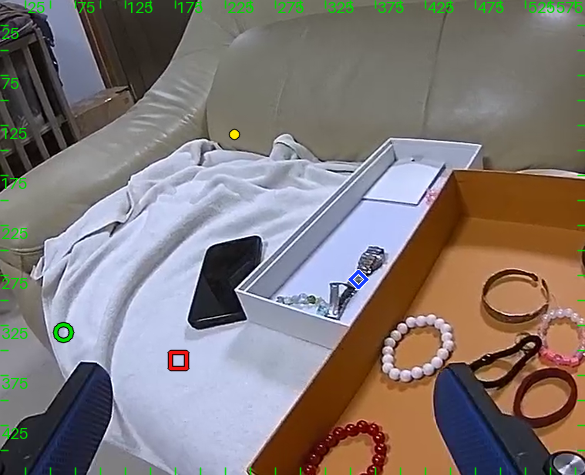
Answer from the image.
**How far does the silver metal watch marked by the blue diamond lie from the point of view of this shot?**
18.1 inches.

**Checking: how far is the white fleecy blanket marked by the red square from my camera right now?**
18.0 inches.

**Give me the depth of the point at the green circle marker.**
22.1 inches.

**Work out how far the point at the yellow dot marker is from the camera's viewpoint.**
34.4 inches.

